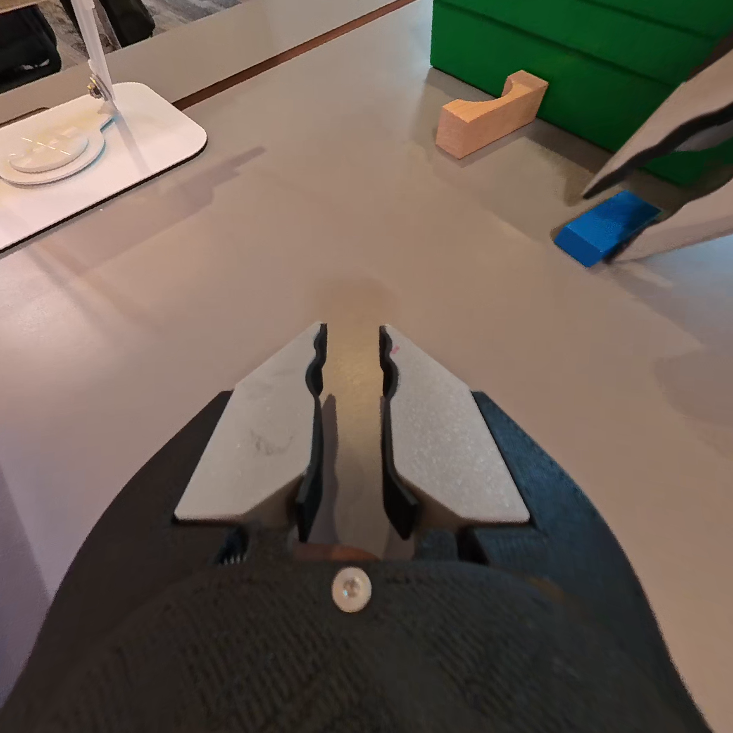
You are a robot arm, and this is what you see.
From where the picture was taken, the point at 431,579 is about 52 mm away.
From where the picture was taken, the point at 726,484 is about 162 mm away.
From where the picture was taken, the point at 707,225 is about 174 mm away.
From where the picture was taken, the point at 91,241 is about 234 mm away.
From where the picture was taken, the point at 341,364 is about 190 mm away.
